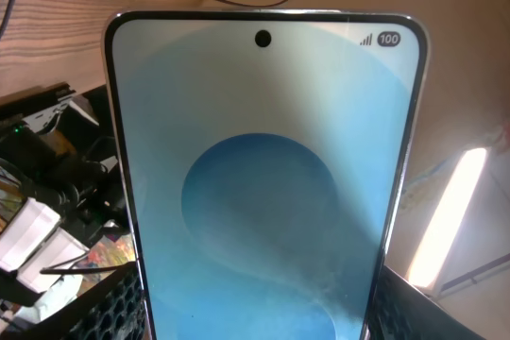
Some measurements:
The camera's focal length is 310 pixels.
Input: Are my fingertips within 2 cm of the phone at <264, 95>?
Output: no
